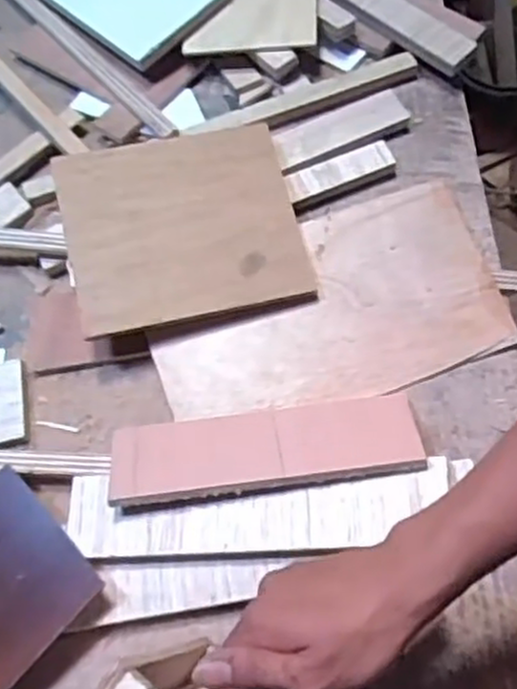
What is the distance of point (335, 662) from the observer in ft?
1.343

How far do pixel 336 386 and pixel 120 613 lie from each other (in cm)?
24.1

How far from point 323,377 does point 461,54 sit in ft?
1.250

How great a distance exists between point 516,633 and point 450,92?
52.3 centimetres

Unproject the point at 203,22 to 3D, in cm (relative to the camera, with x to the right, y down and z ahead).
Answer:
(-5.9, -34.2, 78.2)

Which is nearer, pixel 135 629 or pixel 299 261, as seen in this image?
pixel 135 629

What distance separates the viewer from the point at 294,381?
64.0 cm

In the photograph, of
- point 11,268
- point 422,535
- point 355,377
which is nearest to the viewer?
point 422,535

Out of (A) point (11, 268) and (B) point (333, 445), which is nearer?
(B) point (333, 445)

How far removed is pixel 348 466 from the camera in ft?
1.861

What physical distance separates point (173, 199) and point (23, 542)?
310 millimetres

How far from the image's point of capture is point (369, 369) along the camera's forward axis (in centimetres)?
64.4

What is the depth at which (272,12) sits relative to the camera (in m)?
0.764

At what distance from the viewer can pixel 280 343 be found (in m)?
0.649

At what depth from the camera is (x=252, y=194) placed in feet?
2.245

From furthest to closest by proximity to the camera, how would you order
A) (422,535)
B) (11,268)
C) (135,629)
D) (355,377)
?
(11,268), (355,377), (135,629), (422,535)

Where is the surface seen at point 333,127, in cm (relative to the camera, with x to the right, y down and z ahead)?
(7.7, -22.1, 75.0)

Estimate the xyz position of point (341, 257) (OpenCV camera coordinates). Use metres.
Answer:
(0.075, -0.079, 0.668)

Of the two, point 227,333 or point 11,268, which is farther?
point 11,268

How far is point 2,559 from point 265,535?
0.194 metres

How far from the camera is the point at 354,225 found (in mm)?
674

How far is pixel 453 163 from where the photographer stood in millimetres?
734

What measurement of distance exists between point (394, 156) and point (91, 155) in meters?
0.294
